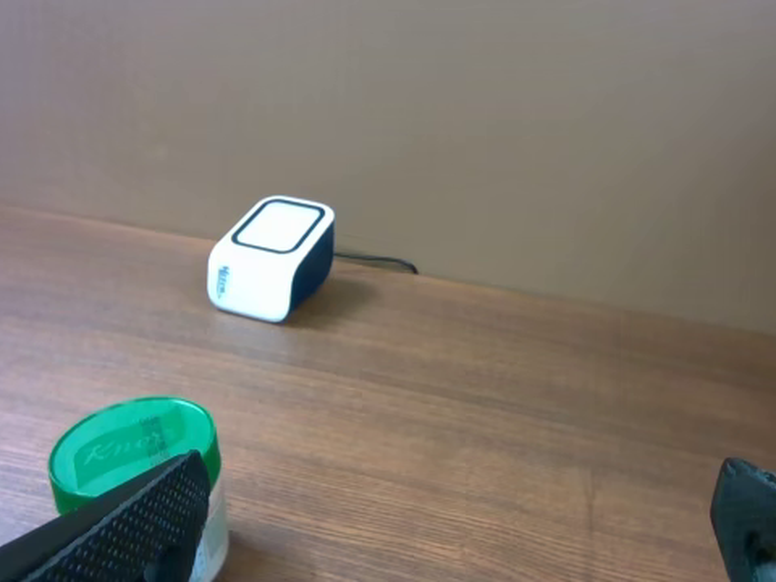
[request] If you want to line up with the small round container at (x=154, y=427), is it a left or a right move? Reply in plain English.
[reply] Measured against the claw, the small round container at (x=154, y=427) lies left.
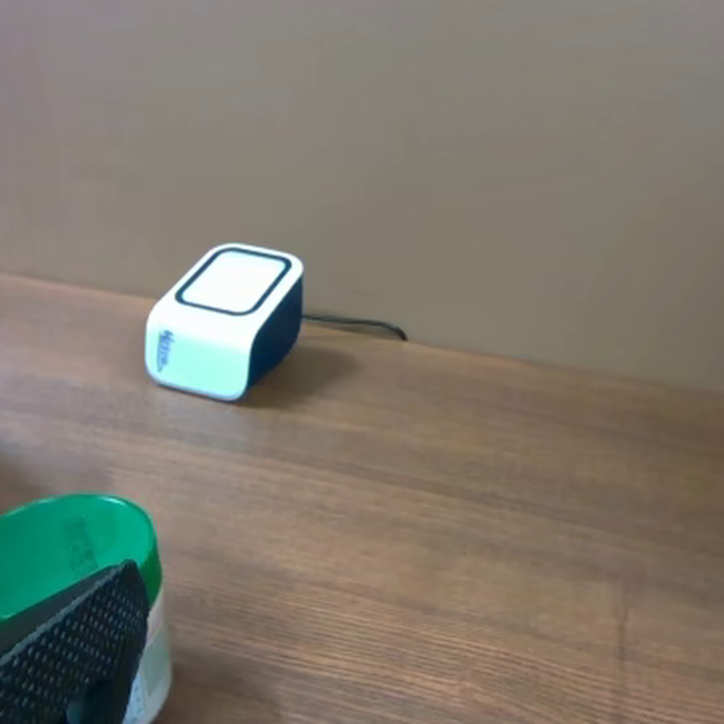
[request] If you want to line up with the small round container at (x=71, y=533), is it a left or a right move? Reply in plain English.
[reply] Measured against the claw, the small round container at (x=71, y=533) lies left.
